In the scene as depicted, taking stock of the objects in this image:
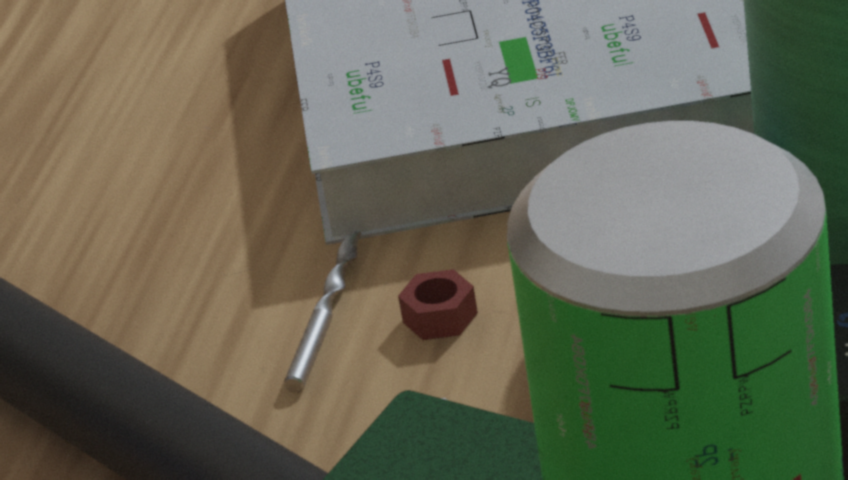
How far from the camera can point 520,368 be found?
63.0 centimetres

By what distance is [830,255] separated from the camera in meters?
0.61

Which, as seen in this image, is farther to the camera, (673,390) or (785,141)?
(785,141)

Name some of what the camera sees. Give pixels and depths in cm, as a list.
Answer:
- nut (438, 304): 64.1 cm

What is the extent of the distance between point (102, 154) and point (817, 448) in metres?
0.32

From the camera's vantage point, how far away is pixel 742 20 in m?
0.70

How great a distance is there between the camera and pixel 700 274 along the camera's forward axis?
0.43 metres

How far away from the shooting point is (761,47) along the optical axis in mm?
595

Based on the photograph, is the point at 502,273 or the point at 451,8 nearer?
the point at 502,273

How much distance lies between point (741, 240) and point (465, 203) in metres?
0.26

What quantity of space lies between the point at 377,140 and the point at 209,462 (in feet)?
0.42

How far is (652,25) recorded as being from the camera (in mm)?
704

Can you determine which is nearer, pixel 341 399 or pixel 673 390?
pixel 673 390

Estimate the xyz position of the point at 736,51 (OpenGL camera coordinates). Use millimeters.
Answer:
(80, 48, -688)

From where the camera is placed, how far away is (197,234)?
0.69 meters

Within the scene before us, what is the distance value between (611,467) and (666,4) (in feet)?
0.93

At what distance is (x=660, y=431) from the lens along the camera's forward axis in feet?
1.44

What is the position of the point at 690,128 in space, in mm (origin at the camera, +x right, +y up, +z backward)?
(46, 19, -459)
